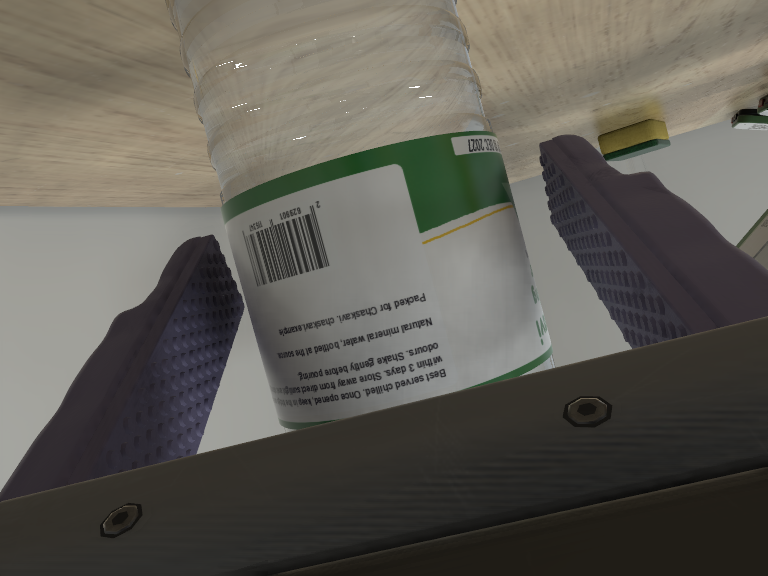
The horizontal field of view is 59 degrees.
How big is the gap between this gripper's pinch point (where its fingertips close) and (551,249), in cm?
113.0

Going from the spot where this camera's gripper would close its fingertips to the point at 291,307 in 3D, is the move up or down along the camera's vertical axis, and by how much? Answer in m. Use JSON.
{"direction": "down", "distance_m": 0.020}

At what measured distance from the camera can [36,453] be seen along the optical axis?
0.110 m

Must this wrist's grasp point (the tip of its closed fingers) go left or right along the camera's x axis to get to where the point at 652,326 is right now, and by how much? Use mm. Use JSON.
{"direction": "right", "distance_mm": 43}

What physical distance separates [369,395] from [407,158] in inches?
1.77

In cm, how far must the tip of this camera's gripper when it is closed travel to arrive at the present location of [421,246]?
5.9

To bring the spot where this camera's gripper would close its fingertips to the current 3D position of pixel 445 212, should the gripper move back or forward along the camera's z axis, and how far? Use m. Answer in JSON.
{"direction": "back", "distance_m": 0.056}

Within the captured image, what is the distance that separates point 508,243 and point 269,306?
0.165ft

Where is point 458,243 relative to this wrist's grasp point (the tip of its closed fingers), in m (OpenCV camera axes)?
(0.014, 0.008, -0.055)

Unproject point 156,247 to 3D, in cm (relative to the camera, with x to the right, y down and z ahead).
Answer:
(-17.0, -3.0, 50.7)

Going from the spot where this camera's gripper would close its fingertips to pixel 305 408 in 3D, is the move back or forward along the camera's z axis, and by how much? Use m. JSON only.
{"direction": "back", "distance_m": 0.049}

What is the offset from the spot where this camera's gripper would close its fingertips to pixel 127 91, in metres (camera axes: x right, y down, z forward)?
(-0.092, -0.054, 0.059)

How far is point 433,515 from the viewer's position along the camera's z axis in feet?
0.202

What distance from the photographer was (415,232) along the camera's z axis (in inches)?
5.00

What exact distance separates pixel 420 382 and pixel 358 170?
0.041 metres

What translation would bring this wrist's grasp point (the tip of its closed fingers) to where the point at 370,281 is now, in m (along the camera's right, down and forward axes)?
(-0.002, 0.015, -0.059)

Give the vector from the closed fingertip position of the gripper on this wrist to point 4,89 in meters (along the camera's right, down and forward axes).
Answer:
(-0.119, -0.046, 0.029)

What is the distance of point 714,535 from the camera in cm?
5.1

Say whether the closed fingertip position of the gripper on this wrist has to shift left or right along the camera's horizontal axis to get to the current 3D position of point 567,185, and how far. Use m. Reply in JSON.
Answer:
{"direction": "right", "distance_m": 0.041}

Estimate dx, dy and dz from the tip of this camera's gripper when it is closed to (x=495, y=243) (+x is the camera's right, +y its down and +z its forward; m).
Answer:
(0.022, 0.007, -0.050)
